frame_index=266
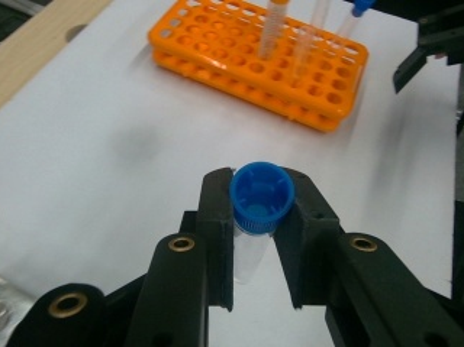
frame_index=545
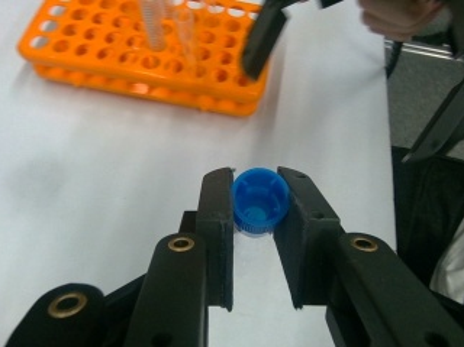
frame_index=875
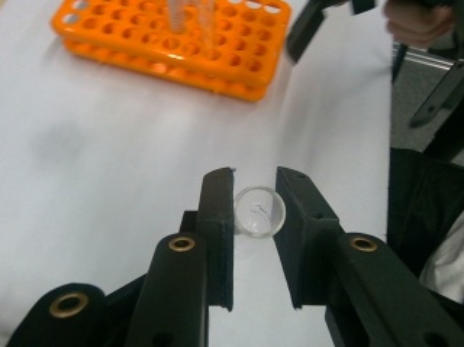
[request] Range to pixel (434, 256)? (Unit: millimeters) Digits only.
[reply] 399
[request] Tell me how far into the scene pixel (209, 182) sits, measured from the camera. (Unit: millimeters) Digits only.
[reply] 102
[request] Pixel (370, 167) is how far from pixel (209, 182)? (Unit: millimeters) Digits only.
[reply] 283
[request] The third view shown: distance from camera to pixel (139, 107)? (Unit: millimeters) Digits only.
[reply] 345
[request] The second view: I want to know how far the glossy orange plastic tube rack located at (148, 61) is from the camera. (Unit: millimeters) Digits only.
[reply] 303
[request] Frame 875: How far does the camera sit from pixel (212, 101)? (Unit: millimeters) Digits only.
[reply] 355
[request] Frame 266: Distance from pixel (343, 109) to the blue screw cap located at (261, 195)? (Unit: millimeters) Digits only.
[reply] 267
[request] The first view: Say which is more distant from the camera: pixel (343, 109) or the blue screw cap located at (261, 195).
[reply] pixel (343, 109)
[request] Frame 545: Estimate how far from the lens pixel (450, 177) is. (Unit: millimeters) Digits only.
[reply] 440
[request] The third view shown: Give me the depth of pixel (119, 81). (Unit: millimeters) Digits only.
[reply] 357
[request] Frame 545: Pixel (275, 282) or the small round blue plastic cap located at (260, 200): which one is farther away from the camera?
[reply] pixel (275, 282)
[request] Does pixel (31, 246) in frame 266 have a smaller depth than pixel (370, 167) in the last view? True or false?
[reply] true
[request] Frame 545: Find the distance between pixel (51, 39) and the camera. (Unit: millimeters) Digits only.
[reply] 301
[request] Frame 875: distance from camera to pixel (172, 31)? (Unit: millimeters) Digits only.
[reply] 328
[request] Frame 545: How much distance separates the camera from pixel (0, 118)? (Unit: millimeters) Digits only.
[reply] 316
